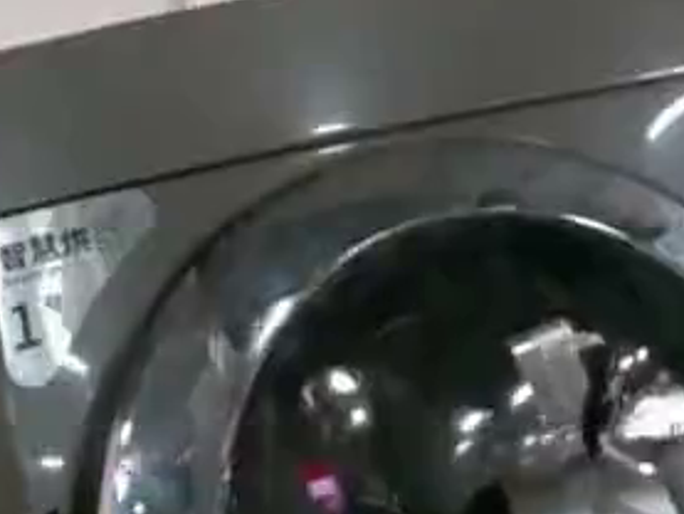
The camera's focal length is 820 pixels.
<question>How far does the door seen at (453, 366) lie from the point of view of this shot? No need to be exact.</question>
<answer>584 millimetres.</answer>
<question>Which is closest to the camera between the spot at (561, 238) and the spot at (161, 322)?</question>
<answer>The spot at (161, 322).</answer>
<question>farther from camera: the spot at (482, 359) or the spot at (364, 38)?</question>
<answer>The spot at (364, 38).</answer>
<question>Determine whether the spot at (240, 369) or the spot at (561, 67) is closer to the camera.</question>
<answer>The spot at (240, 369).</answer>
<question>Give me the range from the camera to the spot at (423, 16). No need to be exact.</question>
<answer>722 millimetres.</answer>
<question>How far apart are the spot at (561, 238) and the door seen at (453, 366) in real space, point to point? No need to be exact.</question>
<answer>113 millimetres.</answer>
